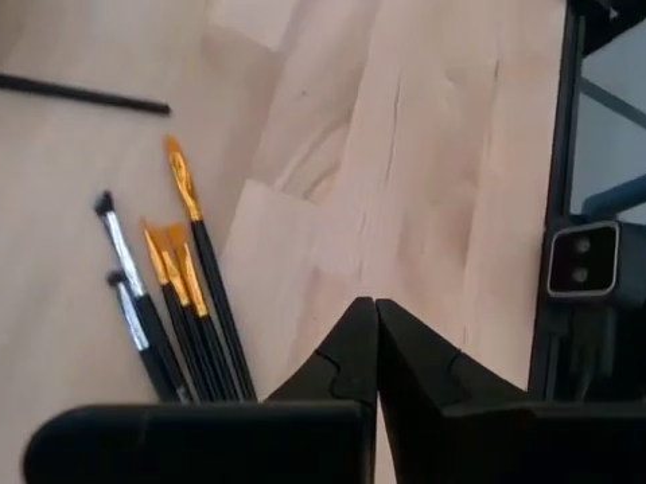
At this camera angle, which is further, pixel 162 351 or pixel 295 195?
pixel 295 195

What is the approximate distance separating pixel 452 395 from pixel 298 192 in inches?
7.46

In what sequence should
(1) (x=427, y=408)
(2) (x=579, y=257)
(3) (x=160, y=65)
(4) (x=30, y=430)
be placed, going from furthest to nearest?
1. (2) (x=579, y=257)
2. (3) (x=160, y=65)
3. (4) (x=30, y=430)
4. (1) (x=427, y=408)

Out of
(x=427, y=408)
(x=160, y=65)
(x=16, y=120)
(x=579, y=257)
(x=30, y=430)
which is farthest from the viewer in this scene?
(x=579, y=257)

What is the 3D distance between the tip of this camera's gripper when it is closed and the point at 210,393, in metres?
0.122

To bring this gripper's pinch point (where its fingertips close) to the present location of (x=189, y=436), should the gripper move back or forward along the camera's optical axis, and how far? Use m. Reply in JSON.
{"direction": "back", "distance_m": 0.074}

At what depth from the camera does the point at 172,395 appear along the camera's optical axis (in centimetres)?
19.4

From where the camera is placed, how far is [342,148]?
0.839 ft

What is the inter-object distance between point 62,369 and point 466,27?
1.063ft

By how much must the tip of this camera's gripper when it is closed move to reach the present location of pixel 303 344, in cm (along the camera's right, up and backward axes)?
(-2.3, -3.3, -11.5)

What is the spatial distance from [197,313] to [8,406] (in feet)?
0.266

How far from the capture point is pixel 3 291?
0.186 metres

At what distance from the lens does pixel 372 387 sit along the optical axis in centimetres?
6.4

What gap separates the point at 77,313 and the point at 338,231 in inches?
5.22

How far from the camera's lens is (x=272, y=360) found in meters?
0.217

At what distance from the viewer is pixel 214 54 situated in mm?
241

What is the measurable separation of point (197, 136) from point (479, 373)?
0.199 m

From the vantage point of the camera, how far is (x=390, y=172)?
26.4 cm

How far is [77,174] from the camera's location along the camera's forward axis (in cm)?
20.5

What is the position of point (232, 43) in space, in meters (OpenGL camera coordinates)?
(-0.051, 0.111, -0.246)

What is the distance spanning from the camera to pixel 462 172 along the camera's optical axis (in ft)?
0.925

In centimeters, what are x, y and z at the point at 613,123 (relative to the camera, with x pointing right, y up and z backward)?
(103.4, 42.5, -151.3)

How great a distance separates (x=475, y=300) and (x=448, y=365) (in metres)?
0.210

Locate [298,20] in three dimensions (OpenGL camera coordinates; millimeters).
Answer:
(-15, 134, -263)

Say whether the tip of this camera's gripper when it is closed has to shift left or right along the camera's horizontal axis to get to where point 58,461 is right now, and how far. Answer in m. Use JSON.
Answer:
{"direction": "left", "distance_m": 0.035}

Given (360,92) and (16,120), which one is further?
(360,92)

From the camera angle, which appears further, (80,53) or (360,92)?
(360,92)
